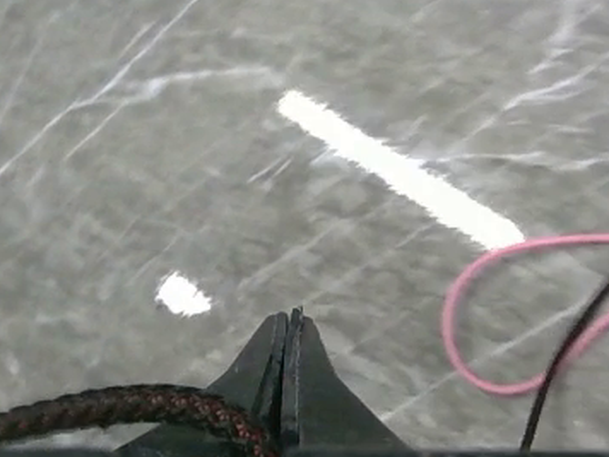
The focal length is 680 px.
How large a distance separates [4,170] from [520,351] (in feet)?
1.215

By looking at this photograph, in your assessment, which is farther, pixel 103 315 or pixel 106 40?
pixel 106 40

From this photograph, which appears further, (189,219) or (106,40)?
(106,40)

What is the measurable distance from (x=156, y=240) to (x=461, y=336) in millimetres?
197

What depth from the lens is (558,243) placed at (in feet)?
1.089

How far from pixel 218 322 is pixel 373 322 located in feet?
0.313

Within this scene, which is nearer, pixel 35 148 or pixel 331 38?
pixel 331 38

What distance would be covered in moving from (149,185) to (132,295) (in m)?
0.071

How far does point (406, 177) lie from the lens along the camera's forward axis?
14.68 inches

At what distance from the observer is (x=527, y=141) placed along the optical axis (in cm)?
35.2

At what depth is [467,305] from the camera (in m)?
0.348

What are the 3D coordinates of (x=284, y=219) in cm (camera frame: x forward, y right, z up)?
(39.5, -1.1, 0.5)

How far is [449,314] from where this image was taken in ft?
1.145

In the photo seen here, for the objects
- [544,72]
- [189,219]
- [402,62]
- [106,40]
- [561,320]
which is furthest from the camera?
[106,40]

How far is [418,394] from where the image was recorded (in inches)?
13.72

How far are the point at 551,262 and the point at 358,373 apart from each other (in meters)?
0.116

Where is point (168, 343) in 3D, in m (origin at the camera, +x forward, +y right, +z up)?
(0.408, -0.083, -0.070)

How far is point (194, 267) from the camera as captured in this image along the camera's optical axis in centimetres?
41.1

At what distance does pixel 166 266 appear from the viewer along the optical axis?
419 mm

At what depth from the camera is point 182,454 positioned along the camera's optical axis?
3.01 inches

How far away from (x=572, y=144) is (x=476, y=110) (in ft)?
0.175

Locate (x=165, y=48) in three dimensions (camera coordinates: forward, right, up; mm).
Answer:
(450, -92, 119)

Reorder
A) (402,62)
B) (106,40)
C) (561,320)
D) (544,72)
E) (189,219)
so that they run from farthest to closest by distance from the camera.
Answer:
(106,40) > (189,219) > (402,62) > (544,72) > (561,320)
